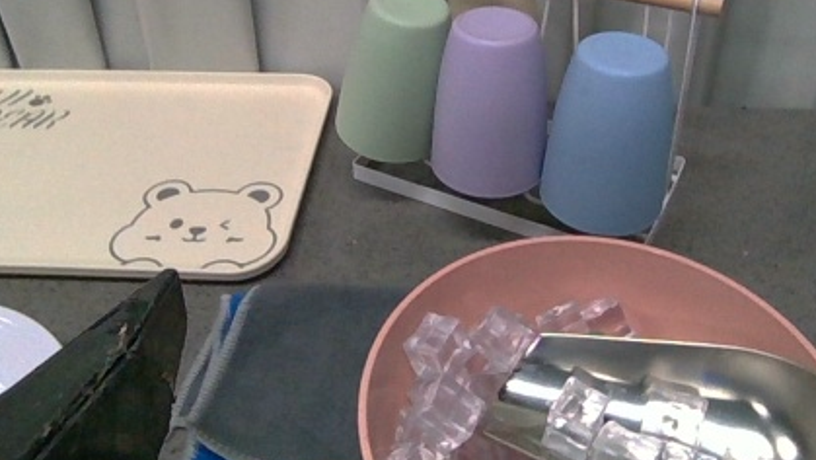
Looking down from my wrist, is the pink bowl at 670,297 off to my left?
No

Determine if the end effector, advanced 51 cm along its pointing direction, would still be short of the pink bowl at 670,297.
No

